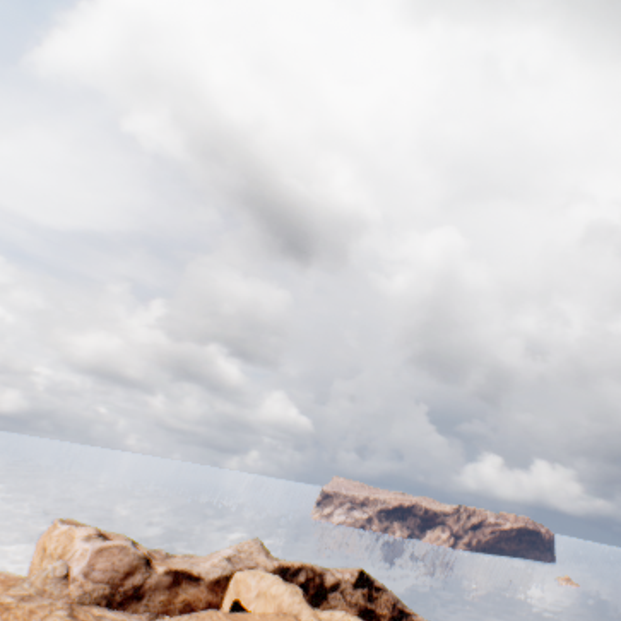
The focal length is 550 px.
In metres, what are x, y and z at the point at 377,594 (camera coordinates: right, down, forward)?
(9.77, 37.32, 72.27)

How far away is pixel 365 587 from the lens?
71548 mm

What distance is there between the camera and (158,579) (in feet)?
190

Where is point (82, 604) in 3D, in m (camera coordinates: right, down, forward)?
(-19.06, 26.34, 54.02)

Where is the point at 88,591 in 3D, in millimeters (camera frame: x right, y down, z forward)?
(-18991, 25627, 54964)

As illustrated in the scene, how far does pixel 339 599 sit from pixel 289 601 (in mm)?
17910

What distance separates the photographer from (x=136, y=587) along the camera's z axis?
56824mm

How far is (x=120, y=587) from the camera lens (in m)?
56.2

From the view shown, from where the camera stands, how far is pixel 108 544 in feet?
191

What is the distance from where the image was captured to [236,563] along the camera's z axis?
64.7 meters

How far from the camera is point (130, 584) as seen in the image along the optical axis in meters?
56.7

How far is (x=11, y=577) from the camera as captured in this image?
58947 mm

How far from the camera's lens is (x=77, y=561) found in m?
57.1
